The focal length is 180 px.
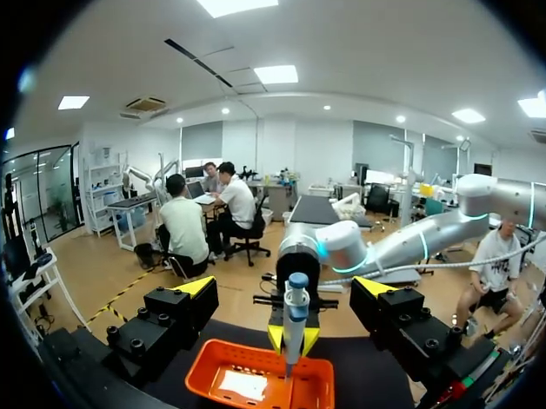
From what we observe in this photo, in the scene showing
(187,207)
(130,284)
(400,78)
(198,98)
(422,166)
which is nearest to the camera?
(187,207)

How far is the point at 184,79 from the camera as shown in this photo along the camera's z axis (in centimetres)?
212.9

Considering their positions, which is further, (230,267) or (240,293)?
(230,267)

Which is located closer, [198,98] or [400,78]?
[400,78]

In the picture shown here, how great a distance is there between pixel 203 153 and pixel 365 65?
16.192 feet

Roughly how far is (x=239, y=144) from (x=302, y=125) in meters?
1.859

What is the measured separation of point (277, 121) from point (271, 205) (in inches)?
93.80

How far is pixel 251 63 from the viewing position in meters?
1.958

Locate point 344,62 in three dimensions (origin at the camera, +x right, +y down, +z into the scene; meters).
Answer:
(0.897, -1.884, 1.739)

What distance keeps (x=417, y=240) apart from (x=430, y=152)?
597.0 cm

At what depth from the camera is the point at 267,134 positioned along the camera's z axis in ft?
15.394

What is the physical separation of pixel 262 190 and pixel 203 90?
2337mm

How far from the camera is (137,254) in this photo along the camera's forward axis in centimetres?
183.5

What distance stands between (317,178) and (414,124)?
315.4 cm

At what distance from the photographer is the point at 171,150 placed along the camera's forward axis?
524.6 centimetres

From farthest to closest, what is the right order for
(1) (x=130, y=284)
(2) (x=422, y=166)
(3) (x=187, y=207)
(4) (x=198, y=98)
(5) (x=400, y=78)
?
(2) (x=422, y=166)
(4) (x=198, y=98)
(5) (x=400, y=78)
(1) (x=130, y=284)
(3) (x=187, y=207)

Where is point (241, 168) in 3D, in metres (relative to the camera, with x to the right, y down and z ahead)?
(-0.914, -1.050, 5.190)

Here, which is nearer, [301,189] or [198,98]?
[198,98]

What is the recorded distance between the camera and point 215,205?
7.138ft

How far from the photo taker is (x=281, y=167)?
480.5 cm

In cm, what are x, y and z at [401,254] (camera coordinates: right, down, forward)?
(29.8, 11.6, 34.3)

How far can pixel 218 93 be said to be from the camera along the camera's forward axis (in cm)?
296.3

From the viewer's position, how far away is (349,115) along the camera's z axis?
3978 mm
